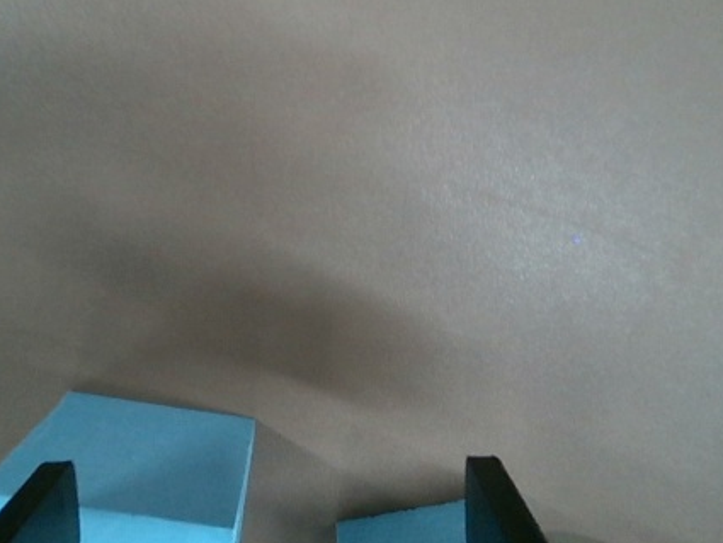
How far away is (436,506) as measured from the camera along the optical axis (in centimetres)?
21.2

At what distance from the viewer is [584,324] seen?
0.207 meters

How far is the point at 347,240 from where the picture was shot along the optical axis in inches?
7.74

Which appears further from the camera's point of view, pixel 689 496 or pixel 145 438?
pixel 689 496

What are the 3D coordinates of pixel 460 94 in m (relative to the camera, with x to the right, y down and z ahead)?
(0.028, -0.051, 0.189)

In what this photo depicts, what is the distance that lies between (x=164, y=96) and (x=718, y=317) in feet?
0.589

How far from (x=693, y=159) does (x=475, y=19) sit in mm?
76

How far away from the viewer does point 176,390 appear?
20.4 cm

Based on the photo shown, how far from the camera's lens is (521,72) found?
18.9 centimetres

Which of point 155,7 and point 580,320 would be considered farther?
point 580,320

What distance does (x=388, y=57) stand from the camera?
0.610ft

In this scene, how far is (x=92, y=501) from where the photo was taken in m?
0.153

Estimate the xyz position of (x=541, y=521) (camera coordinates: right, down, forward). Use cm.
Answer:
(5.7, 8.0, 22.0)

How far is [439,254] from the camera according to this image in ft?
0.653

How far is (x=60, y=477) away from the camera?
0.140m

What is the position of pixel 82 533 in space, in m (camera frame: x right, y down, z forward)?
(-0.065, 0.061, 0.151)

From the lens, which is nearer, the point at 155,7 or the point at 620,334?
the point at 155,7

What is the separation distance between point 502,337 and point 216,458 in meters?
0.092

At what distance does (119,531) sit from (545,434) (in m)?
0.129

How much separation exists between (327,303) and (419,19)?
3.43 inches

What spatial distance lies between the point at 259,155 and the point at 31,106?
6.8 centimetres
